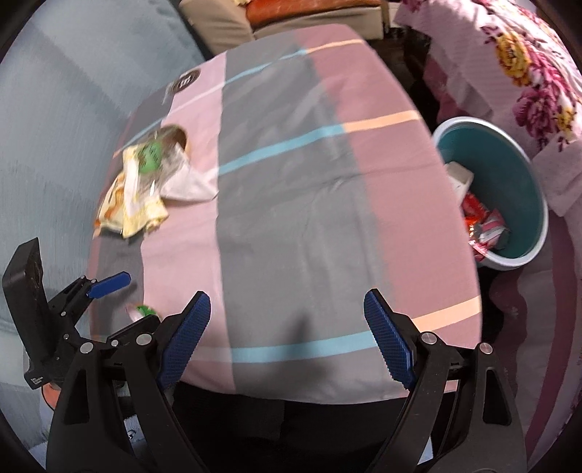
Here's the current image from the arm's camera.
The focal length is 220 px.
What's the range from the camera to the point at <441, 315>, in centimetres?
14.8 centimetres.
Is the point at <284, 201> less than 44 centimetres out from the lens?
Yes.
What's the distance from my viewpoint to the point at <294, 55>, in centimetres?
29.0 centimetres.
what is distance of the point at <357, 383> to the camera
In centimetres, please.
15.3 centimetres.
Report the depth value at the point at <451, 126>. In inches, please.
9.4 inches.
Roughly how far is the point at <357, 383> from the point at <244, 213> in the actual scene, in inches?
7.7 inches.
